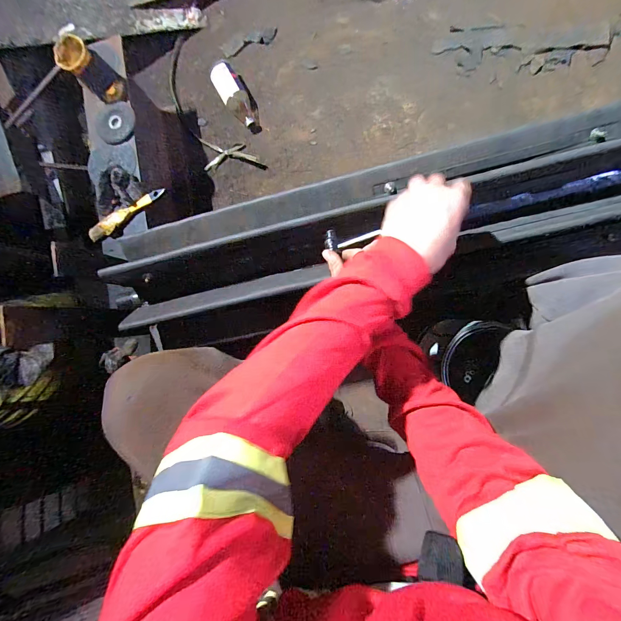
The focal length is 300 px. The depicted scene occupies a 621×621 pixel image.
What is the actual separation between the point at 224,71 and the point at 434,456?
0.920 metres

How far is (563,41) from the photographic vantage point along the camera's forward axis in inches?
27.41

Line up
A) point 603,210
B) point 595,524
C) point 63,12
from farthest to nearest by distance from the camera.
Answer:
point 63,12 > point 603,210 > point 595,524

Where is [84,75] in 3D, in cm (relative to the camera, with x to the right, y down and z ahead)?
(-42.4, -44.1, 56.5)

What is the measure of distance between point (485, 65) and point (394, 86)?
0.687ft

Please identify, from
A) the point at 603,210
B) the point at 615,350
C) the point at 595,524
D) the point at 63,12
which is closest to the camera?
the point at 595,524

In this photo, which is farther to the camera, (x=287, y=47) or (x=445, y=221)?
(x=287, y=47)

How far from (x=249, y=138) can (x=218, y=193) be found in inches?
6.41

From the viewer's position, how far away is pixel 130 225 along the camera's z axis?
0.595 m

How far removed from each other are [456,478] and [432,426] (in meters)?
0.050

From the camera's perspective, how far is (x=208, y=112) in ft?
2.647

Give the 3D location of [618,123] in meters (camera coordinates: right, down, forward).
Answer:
(0.433, -0.263, 0.423)

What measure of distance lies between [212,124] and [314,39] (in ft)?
1.126

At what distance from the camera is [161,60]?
2.669ft

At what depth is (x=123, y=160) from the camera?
593mm

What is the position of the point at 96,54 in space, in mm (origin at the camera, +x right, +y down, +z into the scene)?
(-410, -492, 578)

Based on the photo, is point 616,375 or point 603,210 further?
point 603,210

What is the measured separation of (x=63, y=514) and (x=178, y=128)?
34.85 inches

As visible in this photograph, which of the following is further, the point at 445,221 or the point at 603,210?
the point at 603,210

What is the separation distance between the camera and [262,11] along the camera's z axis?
784mm

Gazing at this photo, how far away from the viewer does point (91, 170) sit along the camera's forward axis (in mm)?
588

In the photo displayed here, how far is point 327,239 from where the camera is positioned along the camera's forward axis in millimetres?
420

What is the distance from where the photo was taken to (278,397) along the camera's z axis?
0.745ft
